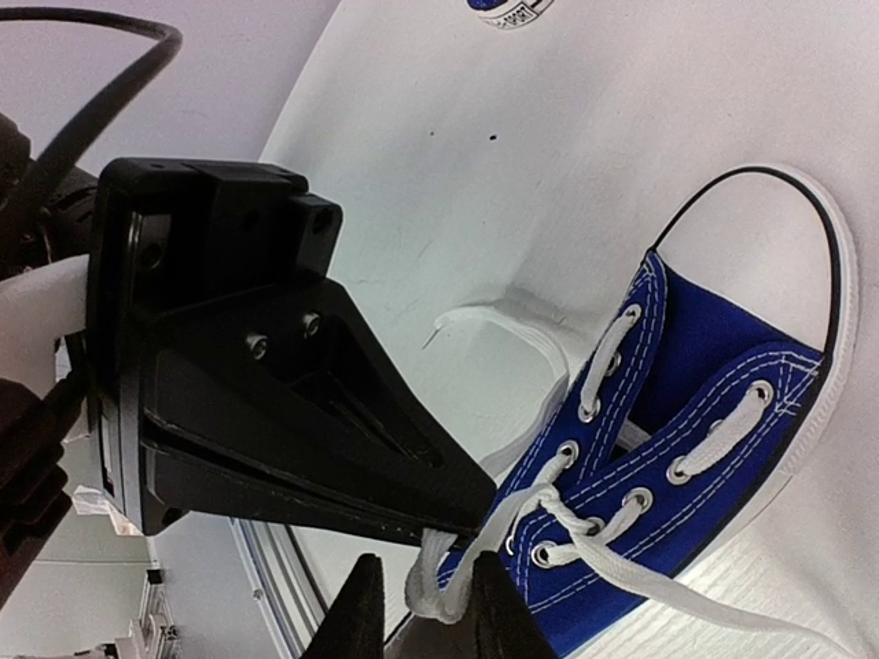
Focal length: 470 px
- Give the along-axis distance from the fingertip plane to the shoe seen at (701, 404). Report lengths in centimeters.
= 3.8
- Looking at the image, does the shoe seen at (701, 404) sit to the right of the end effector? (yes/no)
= Yes.
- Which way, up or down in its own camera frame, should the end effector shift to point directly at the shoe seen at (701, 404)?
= up
